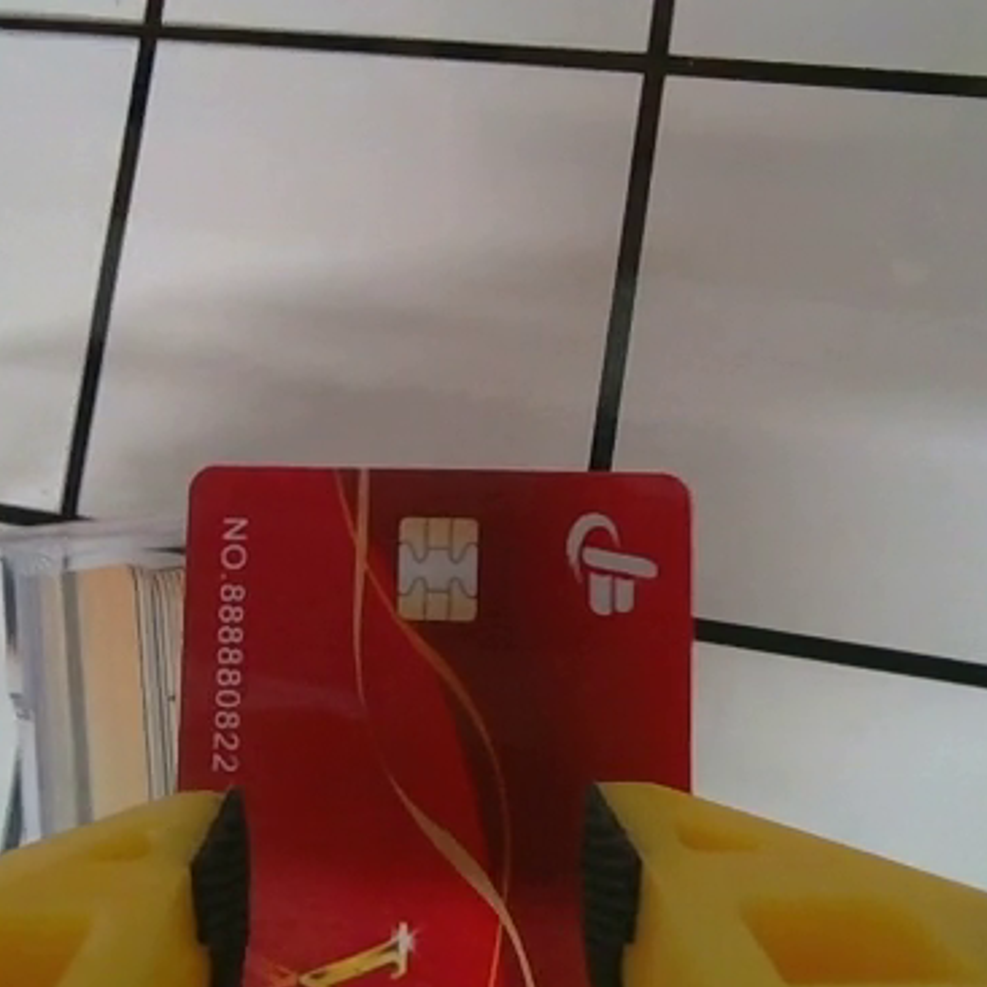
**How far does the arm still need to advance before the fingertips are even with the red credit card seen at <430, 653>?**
2.2 centimetres

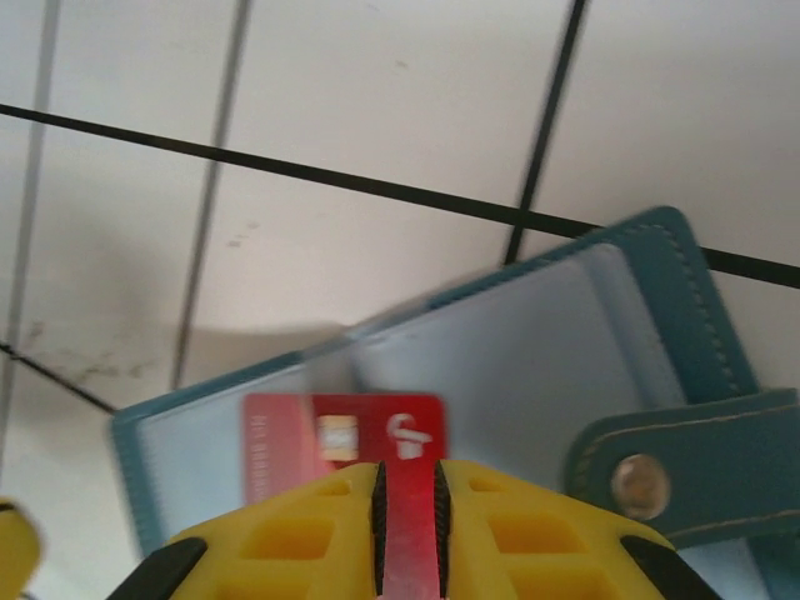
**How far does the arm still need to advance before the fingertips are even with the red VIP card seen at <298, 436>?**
3.1 centimetres

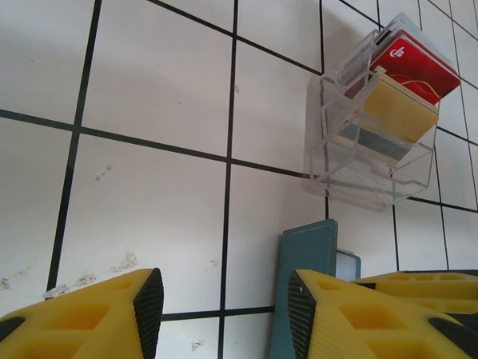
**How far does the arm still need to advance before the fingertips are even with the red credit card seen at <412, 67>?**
18.2 centimetres

